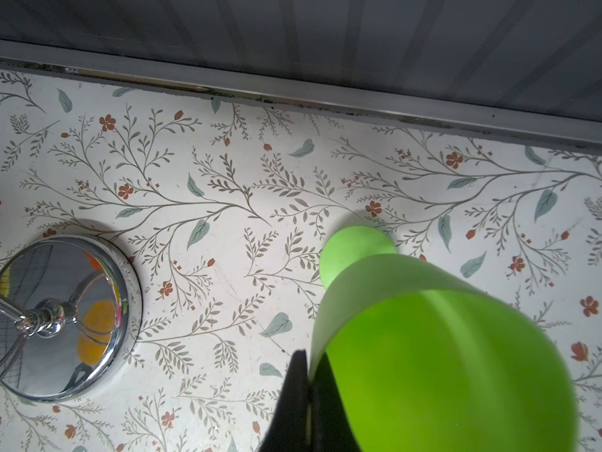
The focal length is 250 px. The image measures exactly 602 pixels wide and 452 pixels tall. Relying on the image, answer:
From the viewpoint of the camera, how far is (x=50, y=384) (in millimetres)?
243

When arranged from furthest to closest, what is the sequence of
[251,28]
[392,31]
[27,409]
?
[27,409] > [251,28] > [392,31]

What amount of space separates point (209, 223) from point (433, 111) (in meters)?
0.266

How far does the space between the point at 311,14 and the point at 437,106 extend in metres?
0.161

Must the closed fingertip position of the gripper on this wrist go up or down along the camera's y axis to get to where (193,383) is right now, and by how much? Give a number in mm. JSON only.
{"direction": "down", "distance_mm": 93}

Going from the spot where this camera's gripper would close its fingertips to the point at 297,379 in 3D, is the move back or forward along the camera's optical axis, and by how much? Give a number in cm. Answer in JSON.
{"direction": "back", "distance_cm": 1.8}

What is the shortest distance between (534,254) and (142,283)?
15.14 inches

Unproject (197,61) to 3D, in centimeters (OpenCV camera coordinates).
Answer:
(-11.9, -18.0, 29.6)

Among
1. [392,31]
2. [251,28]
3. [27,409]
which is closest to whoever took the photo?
[392,31]

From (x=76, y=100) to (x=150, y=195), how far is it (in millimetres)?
137

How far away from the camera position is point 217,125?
272mm

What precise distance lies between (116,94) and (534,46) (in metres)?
0.401

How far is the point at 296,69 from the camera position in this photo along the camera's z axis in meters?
0.276

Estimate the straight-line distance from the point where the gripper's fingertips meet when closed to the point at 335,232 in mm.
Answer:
165

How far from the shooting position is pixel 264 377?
246 millimetres

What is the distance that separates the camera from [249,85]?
290 mm

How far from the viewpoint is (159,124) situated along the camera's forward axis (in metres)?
0.278

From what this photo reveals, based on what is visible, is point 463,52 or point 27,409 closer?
point 463,52

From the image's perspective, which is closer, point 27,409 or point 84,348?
point 84,348

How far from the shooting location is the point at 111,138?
0.922 ft

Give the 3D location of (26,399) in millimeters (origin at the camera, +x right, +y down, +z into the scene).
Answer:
(-270, 160, 264)

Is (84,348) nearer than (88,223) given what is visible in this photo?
Yes

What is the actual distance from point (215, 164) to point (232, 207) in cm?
4.7

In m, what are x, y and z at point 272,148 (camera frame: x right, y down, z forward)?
(-0.029, -0.076, 0.265)

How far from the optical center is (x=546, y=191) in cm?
23.6

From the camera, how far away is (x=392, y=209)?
24.8cm

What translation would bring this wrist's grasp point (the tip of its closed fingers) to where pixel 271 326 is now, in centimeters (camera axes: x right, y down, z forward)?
(-3.1, 4.2, 15.4)
